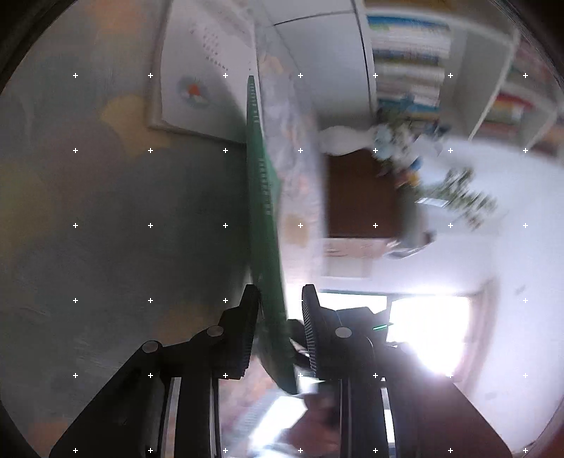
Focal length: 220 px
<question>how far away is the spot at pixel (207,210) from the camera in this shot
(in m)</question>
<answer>Approx. 0.163 meters</answer>
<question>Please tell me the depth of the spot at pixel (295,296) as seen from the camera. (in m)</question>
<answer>Approx. 0.373 meters</answer>
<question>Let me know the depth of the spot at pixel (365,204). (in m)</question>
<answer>Approx. 0.669 meters</answer>
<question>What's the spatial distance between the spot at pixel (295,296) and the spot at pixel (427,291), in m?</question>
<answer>Approx. 1.956 meters</answer>
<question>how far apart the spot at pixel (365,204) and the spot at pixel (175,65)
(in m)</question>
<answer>Approx. 0.663 meters</answer>
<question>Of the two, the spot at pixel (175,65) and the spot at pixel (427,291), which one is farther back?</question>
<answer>The spot at pixel (427,291)</answer>
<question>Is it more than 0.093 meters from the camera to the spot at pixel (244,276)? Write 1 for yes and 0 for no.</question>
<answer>1</answer>
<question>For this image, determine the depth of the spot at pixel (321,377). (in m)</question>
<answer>Approx. 0.066 meters</answer>
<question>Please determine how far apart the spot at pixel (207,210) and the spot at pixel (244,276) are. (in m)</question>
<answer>Approx. 0.083 meters</answer>
